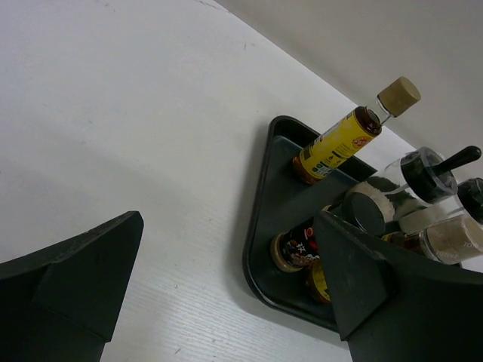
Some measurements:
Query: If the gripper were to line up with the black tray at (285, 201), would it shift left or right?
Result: right
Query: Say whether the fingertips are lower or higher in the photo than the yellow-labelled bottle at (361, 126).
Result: lower
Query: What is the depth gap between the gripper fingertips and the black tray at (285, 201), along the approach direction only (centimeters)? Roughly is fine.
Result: 12 cm
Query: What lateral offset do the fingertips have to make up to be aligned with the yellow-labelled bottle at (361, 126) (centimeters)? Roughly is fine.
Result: 13 cm right
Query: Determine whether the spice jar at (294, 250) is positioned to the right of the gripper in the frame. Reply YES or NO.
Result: YES
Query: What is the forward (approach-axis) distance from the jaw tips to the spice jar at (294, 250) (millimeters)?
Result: 42 mm
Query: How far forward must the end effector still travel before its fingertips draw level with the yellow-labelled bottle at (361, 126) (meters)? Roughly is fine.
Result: 0.15 m
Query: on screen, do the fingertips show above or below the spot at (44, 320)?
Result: above
